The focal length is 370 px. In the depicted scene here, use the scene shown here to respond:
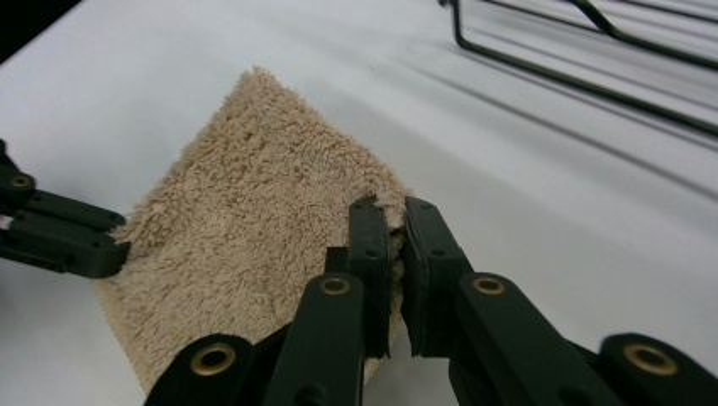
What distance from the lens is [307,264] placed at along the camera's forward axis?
5.64 inches

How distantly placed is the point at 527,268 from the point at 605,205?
4.1 cm

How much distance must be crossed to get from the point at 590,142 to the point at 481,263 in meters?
0.07

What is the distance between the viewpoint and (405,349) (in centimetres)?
14.5

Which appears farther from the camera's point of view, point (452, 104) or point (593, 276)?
point (452, 104)

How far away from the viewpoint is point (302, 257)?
0.479ft

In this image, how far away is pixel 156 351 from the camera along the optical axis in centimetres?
15.3

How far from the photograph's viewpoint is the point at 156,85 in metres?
0.26

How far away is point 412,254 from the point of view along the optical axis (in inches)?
3.34

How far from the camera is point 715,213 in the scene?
0.14m

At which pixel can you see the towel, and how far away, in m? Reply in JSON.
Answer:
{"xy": [246, 229], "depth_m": 0.166}

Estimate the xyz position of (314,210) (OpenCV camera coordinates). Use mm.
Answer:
(-18, 3, 147)

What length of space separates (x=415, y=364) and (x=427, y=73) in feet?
0.49

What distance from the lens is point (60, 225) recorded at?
0.15 meters

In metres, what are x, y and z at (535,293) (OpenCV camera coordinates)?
(0.069, 0.035, 0.141)

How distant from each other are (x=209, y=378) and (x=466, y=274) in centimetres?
4.9

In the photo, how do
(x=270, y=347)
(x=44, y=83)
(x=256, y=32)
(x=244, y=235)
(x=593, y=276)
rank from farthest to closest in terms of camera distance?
1. (x=44, y=83)
2. (x=256, y=32)
3. (x=244, y=235)
4. (x=593, y=276)
5. (x=270, y=347)

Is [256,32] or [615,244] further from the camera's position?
[256,32]
